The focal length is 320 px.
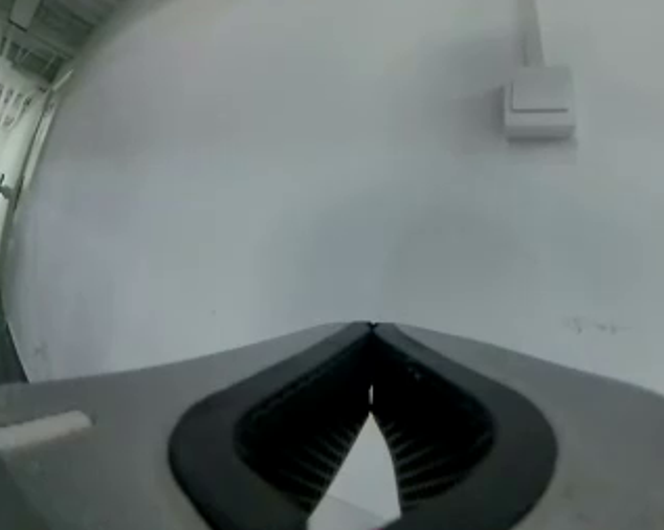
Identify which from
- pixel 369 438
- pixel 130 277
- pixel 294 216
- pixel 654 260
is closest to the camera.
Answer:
pixel 654 260

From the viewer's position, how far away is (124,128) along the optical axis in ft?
3.170

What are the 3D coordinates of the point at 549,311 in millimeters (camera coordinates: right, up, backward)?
(238, -64, -315)

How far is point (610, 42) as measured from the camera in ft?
0.814

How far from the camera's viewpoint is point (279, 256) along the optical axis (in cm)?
52.3

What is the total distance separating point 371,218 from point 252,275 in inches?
9.34

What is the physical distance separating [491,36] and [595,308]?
15.56 inches

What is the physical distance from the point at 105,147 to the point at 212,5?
671 millimetres

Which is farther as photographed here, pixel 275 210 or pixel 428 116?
pixel 275 210

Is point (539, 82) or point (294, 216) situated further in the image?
point (294, 216)

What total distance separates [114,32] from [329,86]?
6.559 ft

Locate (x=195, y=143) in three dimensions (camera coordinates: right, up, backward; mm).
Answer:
(-329, 269, -692)

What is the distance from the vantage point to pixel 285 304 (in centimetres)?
51.0

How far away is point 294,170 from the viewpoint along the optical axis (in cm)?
51.8

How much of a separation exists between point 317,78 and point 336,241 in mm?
305

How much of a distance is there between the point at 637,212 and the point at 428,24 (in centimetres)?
41.7

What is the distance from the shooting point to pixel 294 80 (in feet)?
1.771

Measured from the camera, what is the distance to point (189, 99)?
0.741m

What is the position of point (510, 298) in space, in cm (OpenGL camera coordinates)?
(20.1, -4.7, -33.9)

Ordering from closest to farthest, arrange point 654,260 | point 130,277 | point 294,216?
point 654,260 → point 294,216 → point 130,277

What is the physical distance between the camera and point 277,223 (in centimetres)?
53.0

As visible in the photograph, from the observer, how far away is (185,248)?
0.667 meters

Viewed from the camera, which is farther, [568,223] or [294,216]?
[294,216]
